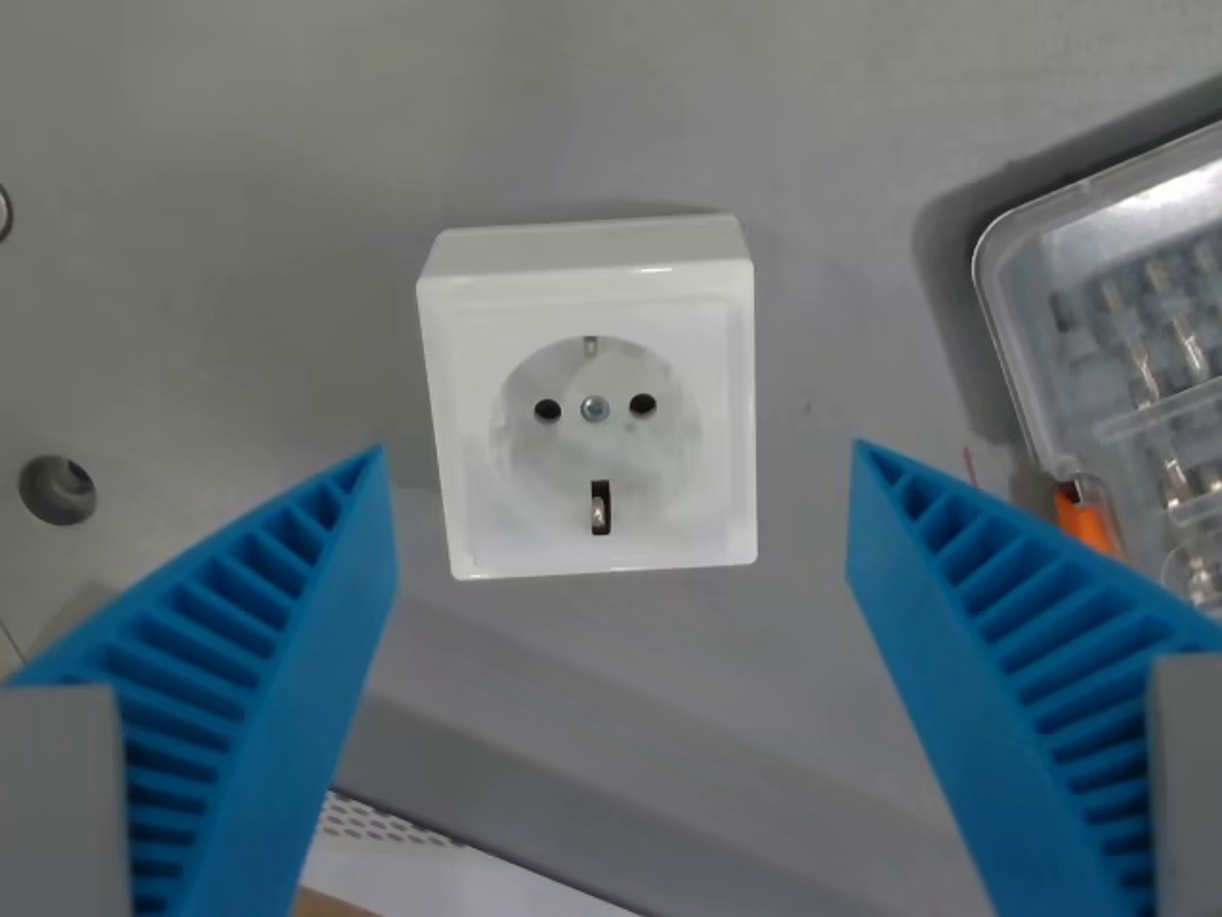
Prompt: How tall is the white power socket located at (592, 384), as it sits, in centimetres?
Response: It's 5.0cm tall.

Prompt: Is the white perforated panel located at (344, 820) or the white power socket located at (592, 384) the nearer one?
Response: The white power socket is nearer the lens.

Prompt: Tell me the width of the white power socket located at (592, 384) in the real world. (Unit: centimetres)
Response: I'd estimate 5.9cm.

